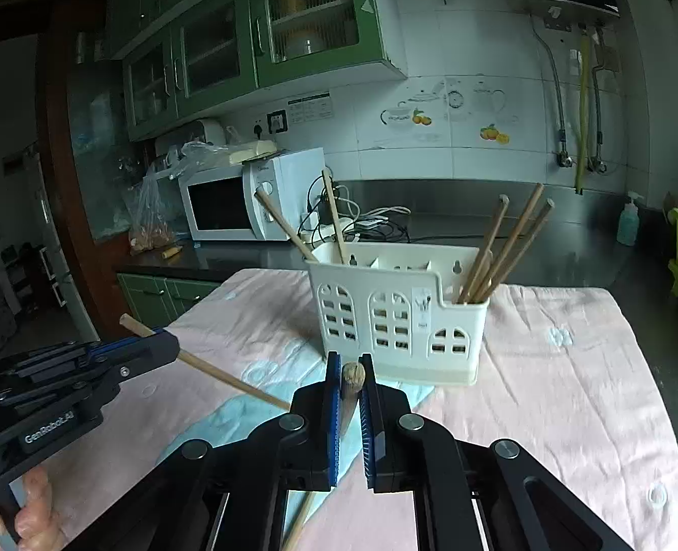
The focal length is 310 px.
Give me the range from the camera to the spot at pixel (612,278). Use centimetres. Approx. 49.2 cm
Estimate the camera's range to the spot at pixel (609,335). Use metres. Approx. 0.324 m
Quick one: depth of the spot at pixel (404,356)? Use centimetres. Approx. 32.9 cm
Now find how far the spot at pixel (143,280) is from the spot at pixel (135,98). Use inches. Approx. 30.6 in
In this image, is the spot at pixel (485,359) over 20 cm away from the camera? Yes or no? Yes
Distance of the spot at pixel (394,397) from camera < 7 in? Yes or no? Yes
